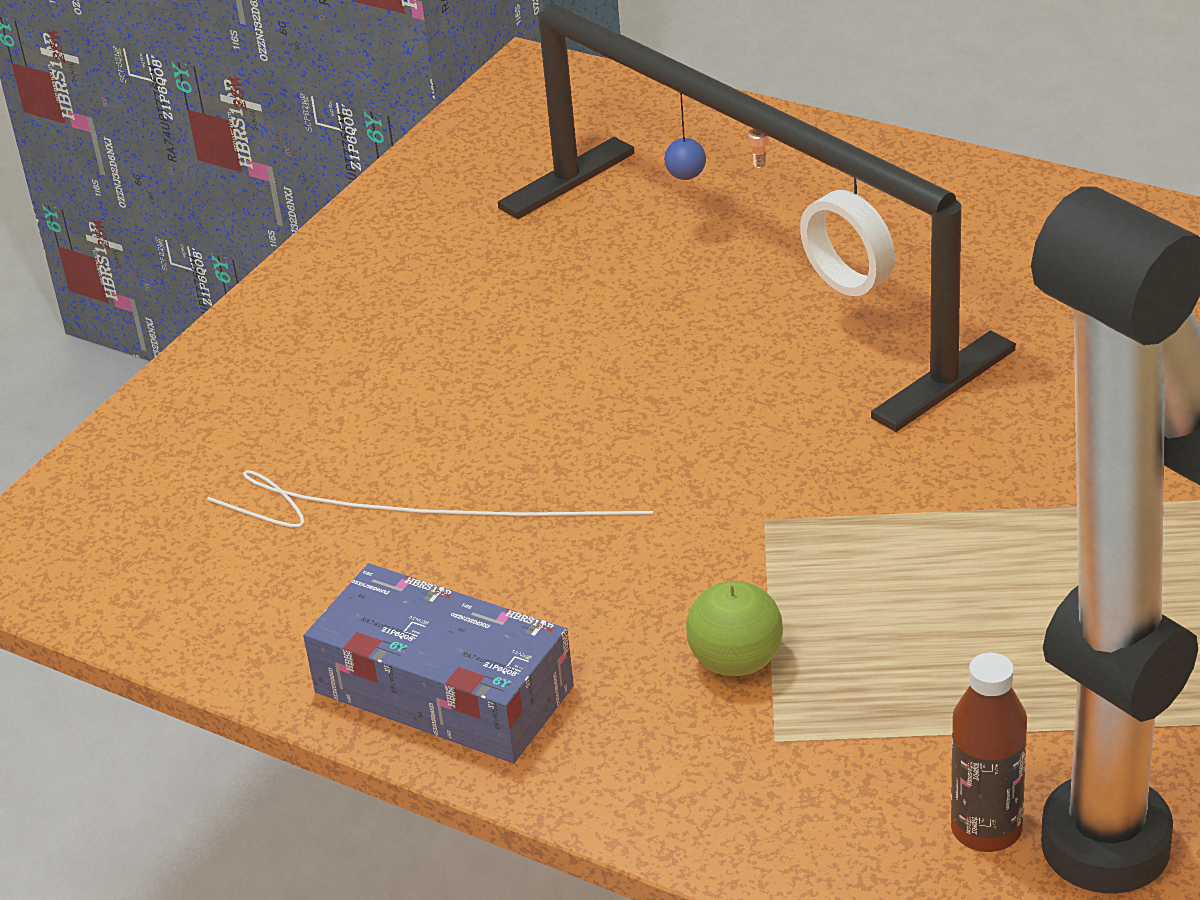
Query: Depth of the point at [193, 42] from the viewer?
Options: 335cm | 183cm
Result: 335cm
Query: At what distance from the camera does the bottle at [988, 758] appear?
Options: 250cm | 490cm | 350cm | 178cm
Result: 178cm
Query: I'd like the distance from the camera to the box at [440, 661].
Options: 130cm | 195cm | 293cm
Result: 195cm
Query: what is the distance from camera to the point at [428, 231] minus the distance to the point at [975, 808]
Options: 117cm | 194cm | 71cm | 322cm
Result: 71cm
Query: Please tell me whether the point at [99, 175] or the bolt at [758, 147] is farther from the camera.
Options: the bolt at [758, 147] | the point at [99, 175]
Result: the point at [99, 175]
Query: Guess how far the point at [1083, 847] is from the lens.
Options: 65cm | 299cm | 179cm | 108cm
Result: 179cm
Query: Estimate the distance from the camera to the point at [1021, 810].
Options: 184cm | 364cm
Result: 184cm
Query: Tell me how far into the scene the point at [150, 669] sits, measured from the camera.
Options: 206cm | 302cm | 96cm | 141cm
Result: 206cm
